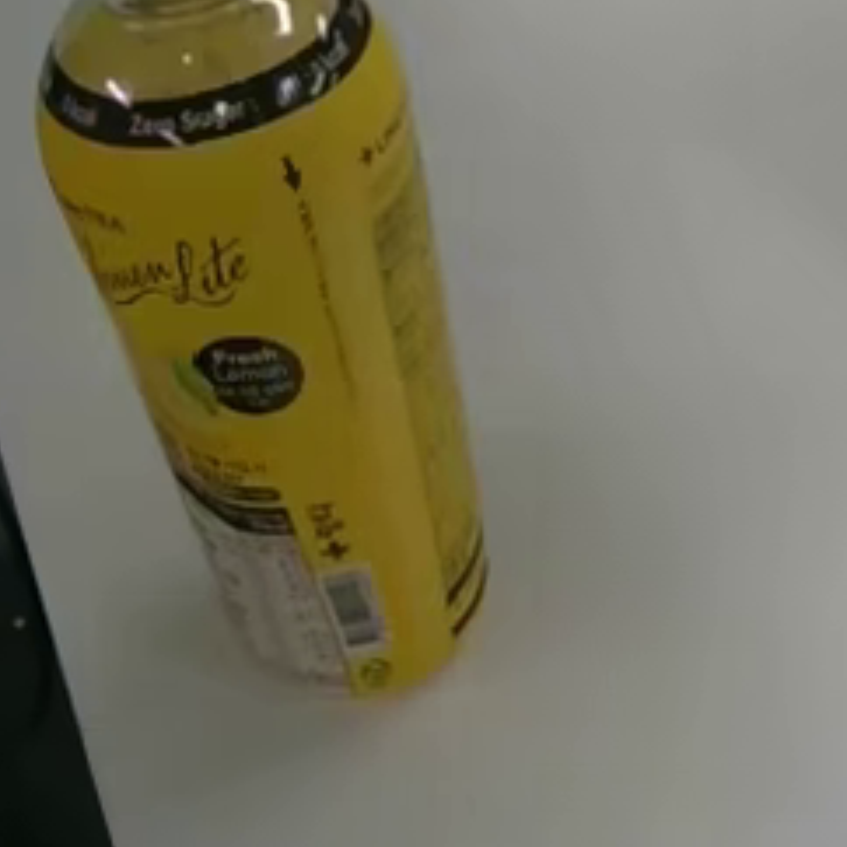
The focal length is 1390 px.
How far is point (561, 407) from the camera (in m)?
0.377
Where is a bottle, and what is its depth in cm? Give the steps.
Location: (267, 271)
Edge pixels: (95, 288), (417, 153)
Size in the image = sqrt((417 - 95)^2 + (288 - 153)^2) = 349 px
Real size: about 6.0 cm
Depth = focal length * real size / size in the image = 1390 * 6.0 / 349 = 23.9 cm
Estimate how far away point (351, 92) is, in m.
0.217
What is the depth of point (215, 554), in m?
0.297
